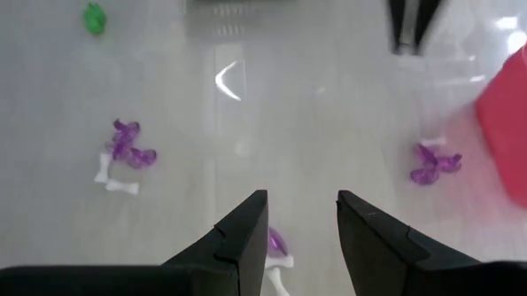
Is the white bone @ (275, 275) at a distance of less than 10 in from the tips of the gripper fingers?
yes
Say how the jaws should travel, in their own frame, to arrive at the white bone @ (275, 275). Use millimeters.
left by 16 mm / down by 98 mm / forward by 70 mm
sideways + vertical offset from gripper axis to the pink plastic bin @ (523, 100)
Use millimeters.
right by 169 mm / up by 21 mm
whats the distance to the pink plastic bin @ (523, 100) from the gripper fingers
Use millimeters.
208 mm
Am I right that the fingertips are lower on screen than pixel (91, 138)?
yes
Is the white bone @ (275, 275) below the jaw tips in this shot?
yes
